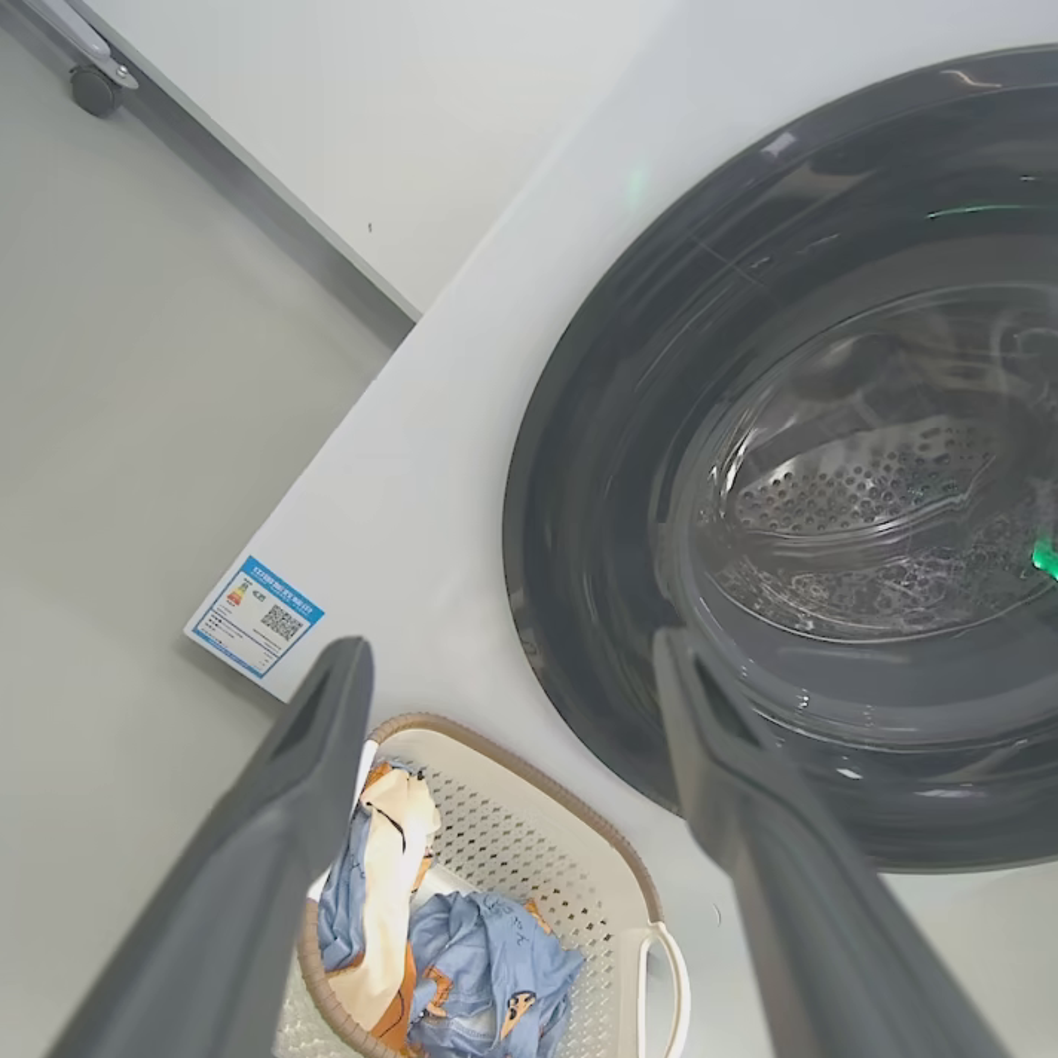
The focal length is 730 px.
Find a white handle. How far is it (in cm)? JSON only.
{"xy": [657, 933], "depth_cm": 55.2}
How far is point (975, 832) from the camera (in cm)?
47.9
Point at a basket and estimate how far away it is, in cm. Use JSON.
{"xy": [526, 844], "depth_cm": 59.3}
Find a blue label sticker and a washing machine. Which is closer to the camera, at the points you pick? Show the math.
Blue label sticker: at (254, 621), depth ≈ 53.3 cm
Washing machine: at (916, 376), depth ≈ 39.6 cm
Comparison: 39.6 < 53.3
Closer: washing machine
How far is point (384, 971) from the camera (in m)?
0.422
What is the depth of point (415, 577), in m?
0.483
